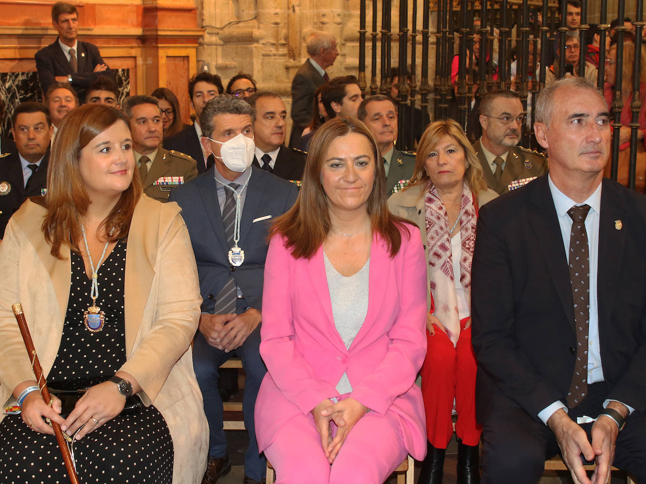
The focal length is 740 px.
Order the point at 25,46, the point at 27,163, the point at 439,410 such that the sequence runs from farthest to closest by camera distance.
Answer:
the point at 25,46, the point at 27,163, the point at 439,410

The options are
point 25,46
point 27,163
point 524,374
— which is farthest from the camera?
point 25,46

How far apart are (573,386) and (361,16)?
125 inches

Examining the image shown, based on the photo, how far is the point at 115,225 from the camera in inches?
112

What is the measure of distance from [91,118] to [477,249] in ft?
5.00

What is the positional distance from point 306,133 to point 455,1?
4.09 metres

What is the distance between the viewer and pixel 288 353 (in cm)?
275

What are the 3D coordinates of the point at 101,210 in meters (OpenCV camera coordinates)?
(-0.87, -0.12, 2.92)

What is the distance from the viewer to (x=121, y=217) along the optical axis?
2.87m

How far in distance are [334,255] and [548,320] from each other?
0.83 meters

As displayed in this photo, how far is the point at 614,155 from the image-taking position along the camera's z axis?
3660 millimetres

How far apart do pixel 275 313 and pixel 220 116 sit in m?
1.38

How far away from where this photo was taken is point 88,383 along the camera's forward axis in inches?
103

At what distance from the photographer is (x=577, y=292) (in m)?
2.62

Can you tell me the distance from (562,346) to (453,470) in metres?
1.05

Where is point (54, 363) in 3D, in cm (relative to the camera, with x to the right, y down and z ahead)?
(-98, 45, 272)

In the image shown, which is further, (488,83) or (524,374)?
(488,83)

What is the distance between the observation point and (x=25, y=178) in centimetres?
455

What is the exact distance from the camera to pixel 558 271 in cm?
263

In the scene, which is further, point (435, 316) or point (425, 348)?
point (435, 316)

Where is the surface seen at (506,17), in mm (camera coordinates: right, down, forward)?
(1009, -1233, 4103)

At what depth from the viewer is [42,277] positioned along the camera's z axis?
9.02ft
